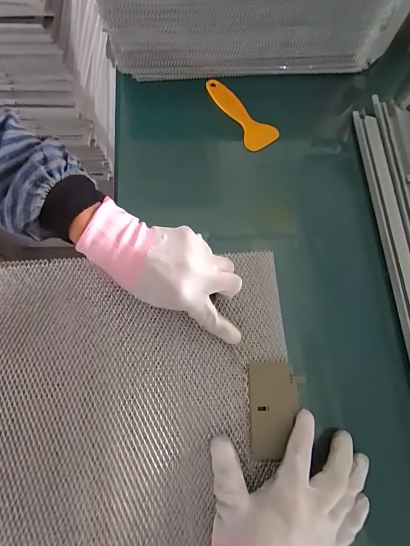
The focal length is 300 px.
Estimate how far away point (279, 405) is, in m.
0.288
